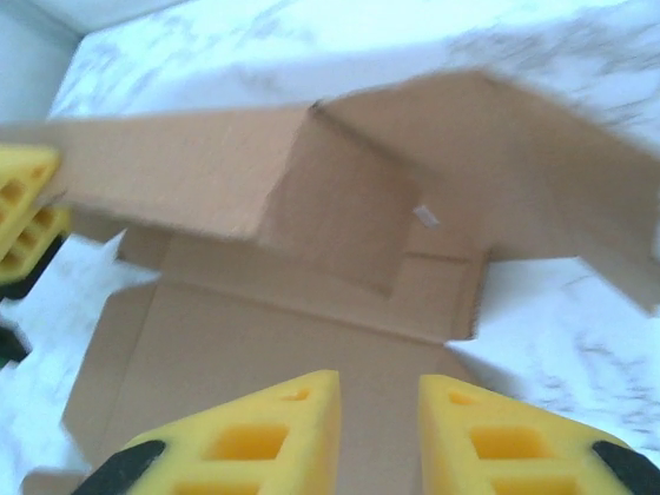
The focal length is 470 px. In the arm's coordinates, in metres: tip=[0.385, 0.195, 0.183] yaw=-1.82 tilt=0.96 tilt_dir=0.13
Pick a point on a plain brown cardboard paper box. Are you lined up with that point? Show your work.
Plain brown cardboard paper box: pixel (522, 179)
Where the gripper would land if it went straight down: (541, 417)
Gap right in the picture ≈ 0.024 m (measured parallel to the ground, though from here the point appears left of the landing spot)
Gap up in the picture ≈ 0.071 m
Picture right, in the arm's axes = (cos(yaw), sin(yaw)) = (cos(-1.82), sin(-1.82)) = (-0.247, -0.969)
Picture up, in the arm's axes = (-sin(yaw), cos(yaw)) = (0.969, -0.247)
Move = gap right · picture right + gap up · picture up = 0.024 · (-0.247, -0.969) + 0.071 · (0.969, -0.247) = (0.063, -0.041) m
Goal = tip + move = (0.385, 0.195) + (0.063, -0.041) = (0.448, 0.154) m
Length of the move = √(0.063² + (-0.041)²) = 0.075 m
Lined up (within 0.02 m)? 0.075 ≥ 0.02, so no
